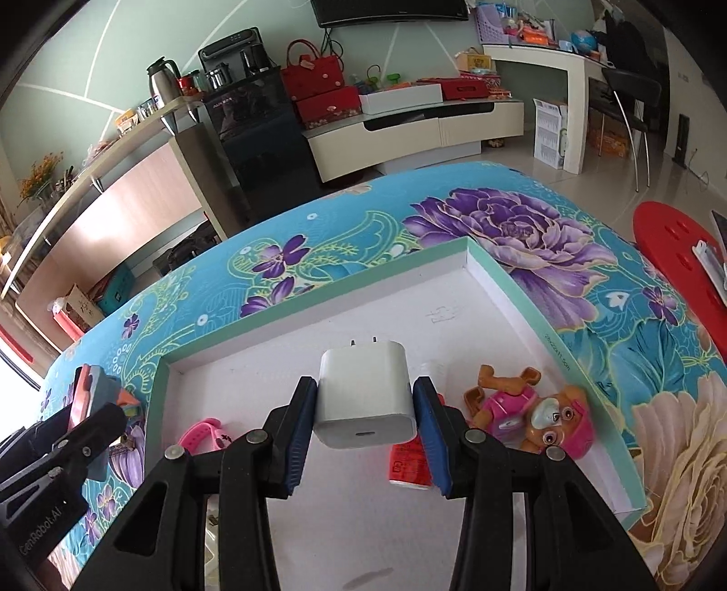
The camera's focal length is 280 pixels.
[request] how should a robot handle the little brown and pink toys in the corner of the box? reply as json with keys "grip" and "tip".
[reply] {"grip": "gentle pinch around the body", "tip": "pick up one at a time and avoid squeezing the small parts"}
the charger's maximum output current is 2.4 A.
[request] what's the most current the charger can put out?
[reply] 2.4 A
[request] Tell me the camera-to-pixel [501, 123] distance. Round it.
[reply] about 120 centimeters
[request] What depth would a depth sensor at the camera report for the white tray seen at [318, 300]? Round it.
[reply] about 21 centimeters
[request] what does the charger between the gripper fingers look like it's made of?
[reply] it looks like smooth, hard plastic with small metal prongs.
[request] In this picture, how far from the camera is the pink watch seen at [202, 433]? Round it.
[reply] about 17 centimeters
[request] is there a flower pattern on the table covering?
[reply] yes, there is
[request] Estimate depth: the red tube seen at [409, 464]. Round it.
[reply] about 12 centimeters
